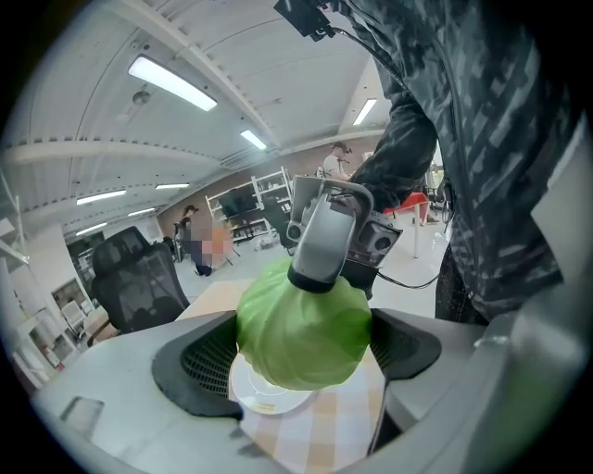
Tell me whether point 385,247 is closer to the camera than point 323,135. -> Yep.
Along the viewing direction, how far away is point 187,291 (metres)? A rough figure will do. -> 2.2 meters.
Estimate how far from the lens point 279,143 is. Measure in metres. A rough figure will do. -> 3.8 meters.
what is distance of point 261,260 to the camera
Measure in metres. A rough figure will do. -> 2.8 meters.
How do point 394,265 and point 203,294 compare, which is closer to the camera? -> Point 203,294.
